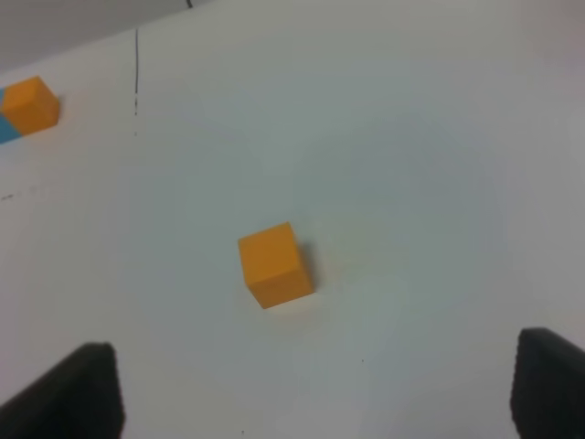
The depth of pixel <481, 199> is 43 cm.
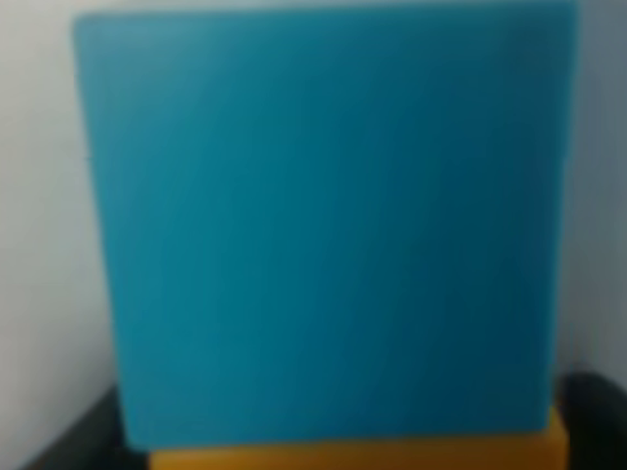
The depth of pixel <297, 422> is 9 cm.
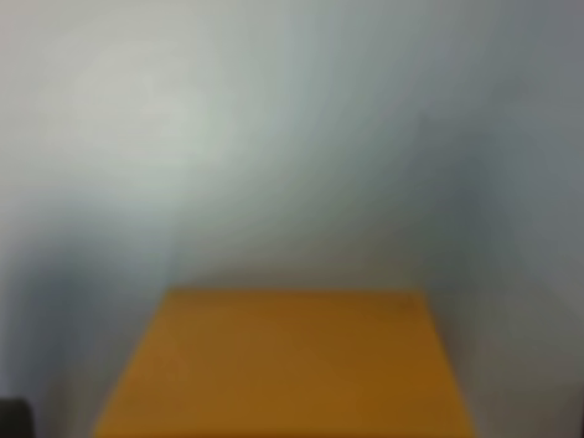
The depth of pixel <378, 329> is 12 cm.
